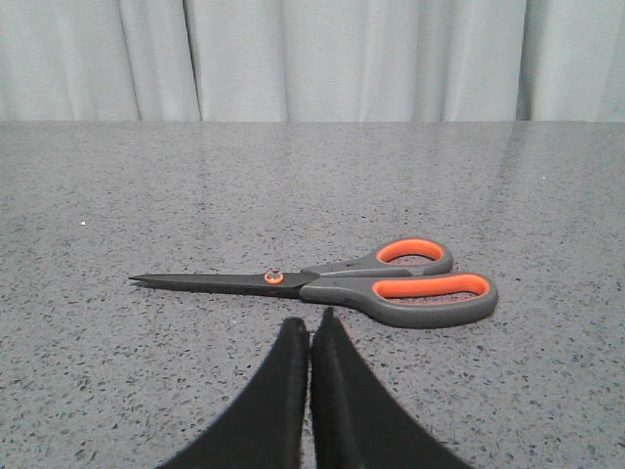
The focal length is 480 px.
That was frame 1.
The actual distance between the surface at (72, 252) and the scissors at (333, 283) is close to 17 centimeters.
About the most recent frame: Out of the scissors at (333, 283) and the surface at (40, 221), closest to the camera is the scissors at (333, 283).
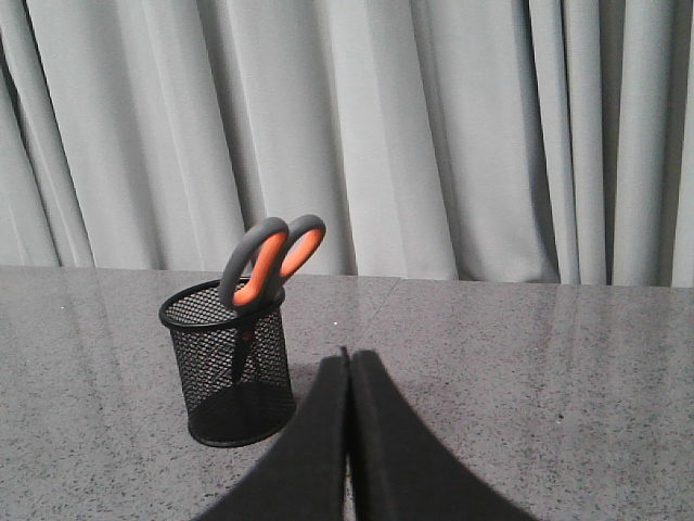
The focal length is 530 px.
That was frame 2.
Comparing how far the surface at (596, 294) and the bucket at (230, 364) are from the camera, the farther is the surface at (596, 294).
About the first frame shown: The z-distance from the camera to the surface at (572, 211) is 37 centimeters.
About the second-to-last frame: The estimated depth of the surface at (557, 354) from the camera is 23 centimeters.
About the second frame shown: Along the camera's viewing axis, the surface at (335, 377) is 10 centimeters out.
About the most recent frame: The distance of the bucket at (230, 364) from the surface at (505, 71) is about 44 centimeters.
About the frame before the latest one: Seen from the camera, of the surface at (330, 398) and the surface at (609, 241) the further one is the surface at (609, 241).
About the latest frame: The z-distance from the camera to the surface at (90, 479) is 36 centimeters.
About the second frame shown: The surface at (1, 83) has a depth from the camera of 78 centimeters.
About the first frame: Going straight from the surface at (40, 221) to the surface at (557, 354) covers 33 centimeters.
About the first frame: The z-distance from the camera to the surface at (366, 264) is 28 centimeters.
